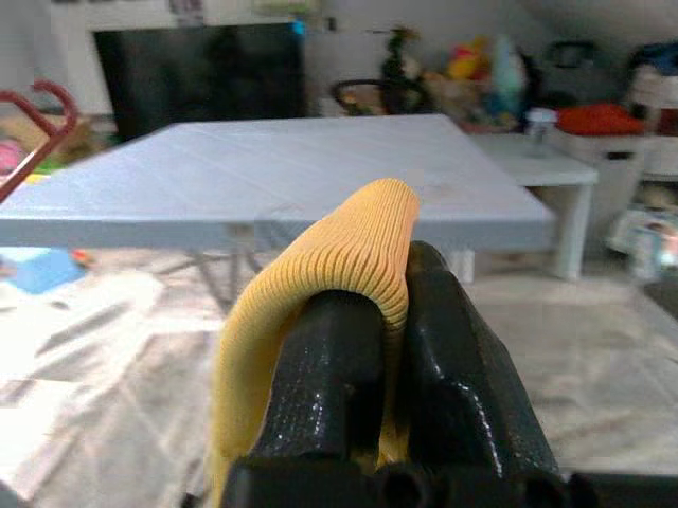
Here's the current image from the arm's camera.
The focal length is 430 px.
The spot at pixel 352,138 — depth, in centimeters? 89.6cm
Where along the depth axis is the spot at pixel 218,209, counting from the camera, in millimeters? 531mm
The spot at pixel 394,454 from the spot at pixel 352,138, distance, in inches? 34.1in
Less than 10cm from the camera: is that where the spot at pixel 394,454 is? yes
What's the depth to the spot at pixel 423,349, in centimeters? 6.1cm
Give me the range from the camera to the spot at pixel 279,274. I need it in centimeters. 6.8cm
